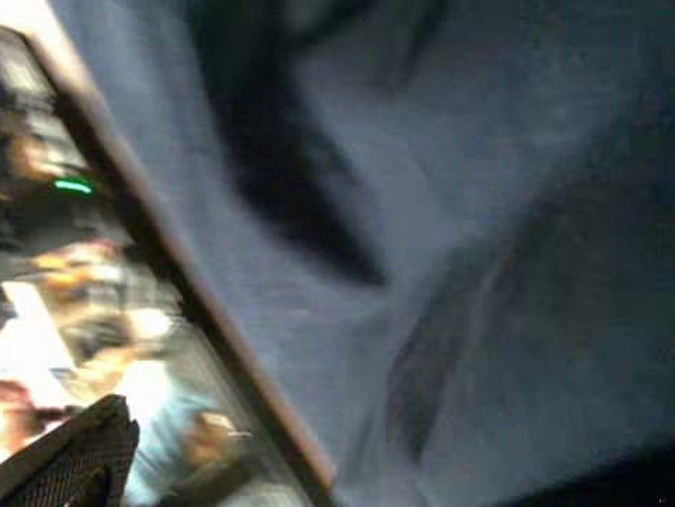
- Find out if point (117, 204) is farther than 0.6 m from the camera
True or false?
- false
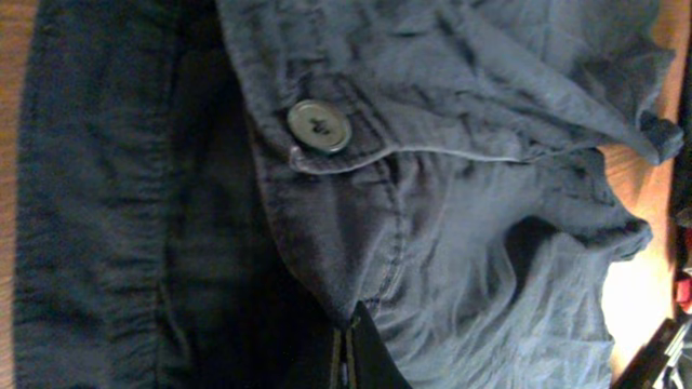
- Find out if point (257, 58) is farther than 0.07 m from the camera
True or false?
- true
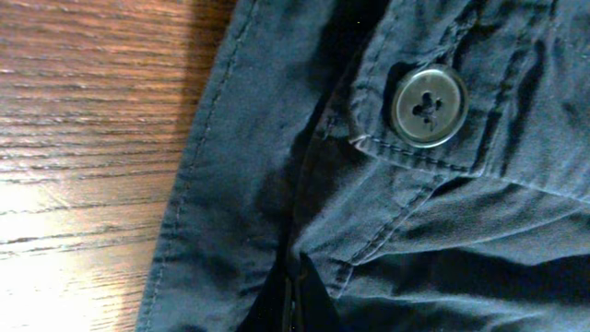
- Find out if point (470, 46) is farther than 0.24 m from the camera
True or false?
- false
